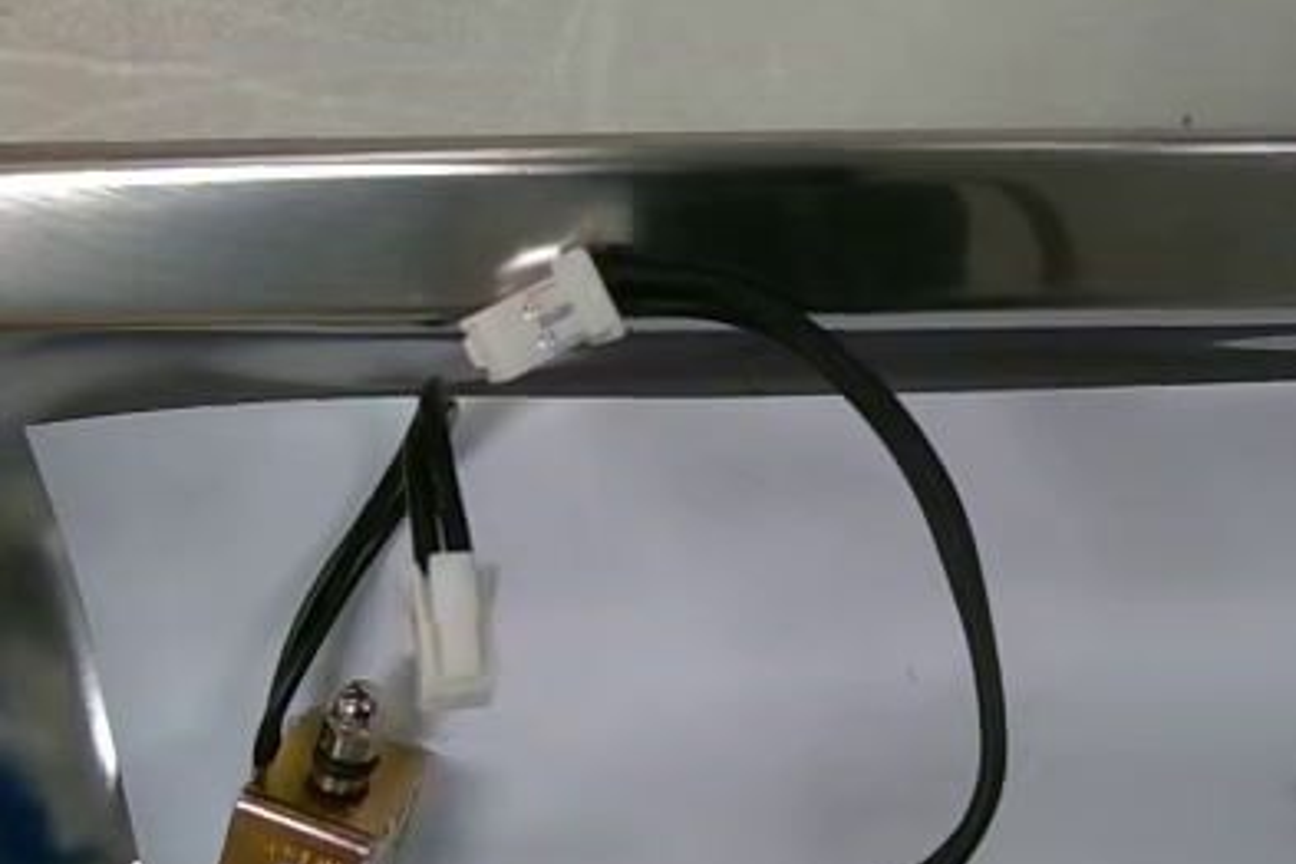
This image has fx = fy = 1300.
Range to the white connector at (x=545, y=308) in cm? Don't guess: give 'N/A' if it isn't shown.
8.6 cm.

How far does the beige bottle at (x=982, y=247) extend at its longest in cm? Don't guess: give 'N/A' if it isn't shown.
N/A

